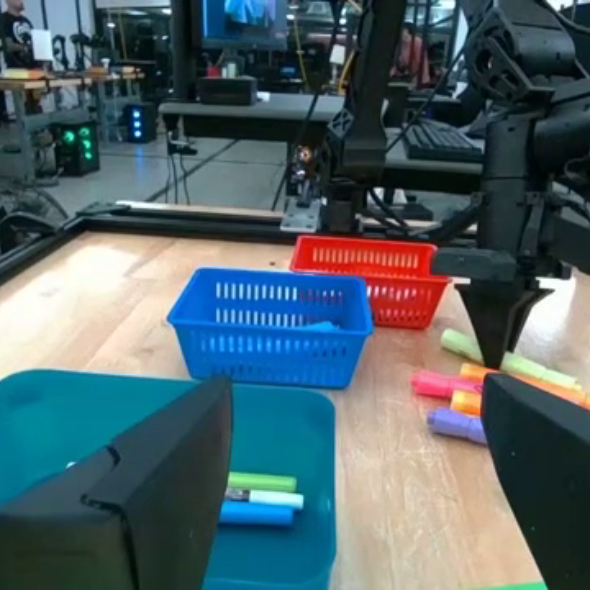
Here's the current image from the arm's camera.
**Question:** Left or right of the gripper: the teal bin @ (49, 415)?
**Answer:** Left

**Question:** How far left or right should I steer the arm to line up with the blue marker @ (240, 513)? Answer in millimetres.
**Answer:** Left by 46 millimetres

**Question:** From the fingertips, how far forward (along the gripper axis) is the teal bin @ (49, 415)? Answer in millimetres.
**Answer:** 175 millimetres

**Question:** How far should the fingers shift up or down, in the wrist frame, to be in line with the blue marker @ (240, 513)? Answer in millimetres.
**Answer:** Down by 153 millimetres

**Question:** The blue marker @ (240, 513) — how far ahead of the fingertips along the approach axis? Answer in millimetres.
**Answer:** 136 millimetres

